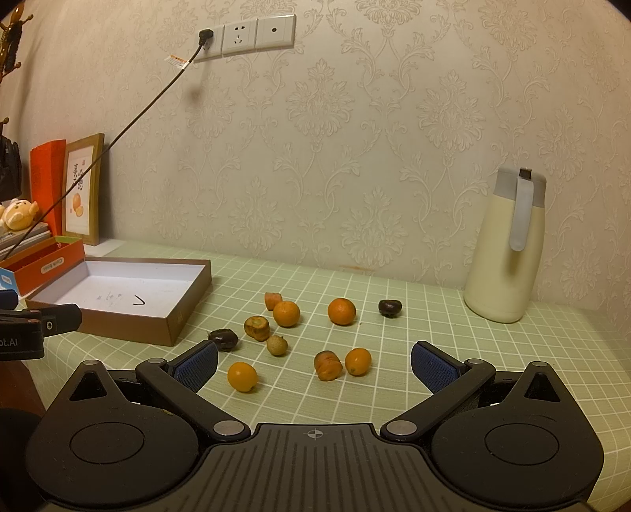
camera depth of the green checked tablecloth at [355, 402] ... 301 mm
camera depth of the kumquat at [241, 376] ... 298 mm
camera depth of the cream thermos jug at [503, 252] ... 422 mm
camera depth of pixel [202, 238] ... 715 mm
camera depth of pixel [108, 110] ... 639 mm
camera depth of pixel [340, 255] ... 645 mm
